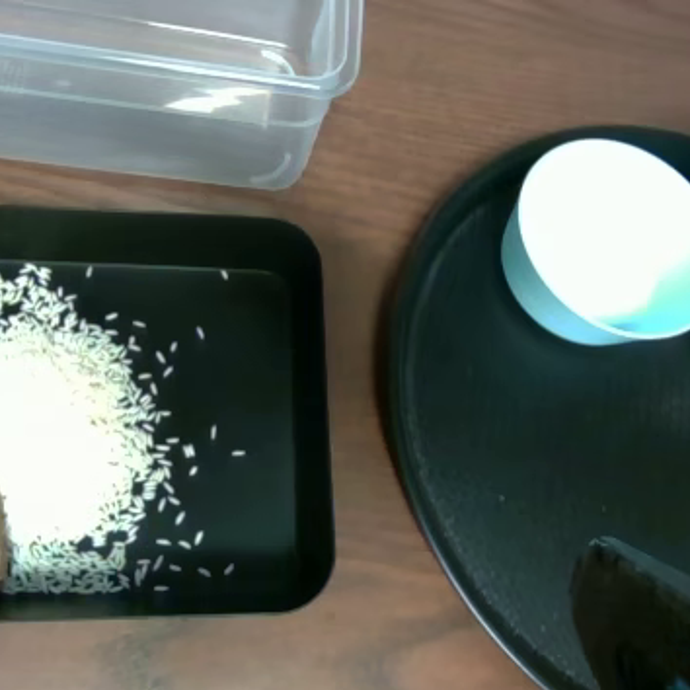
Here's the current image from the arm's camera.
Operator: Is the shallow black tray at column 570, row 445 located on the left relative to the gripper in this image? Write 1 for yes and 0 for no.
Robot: 0
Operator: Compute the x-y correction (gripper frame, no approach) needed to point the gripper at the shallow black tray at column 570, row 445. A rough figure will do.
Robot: Shift 6 inches right and 5 inches down.
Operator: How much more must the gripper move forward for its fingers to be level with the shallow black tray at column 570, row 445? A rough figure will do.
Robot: The shallow black tray at column 570, row 445: 8 inches.
